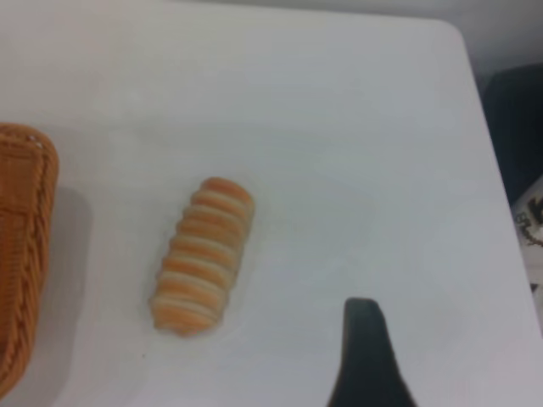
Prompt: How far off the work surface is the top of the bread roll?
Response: 4.4 cm

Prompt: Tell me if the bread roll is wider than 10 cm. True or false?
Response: False

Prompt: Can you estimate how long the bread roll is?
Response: 14.0 cm

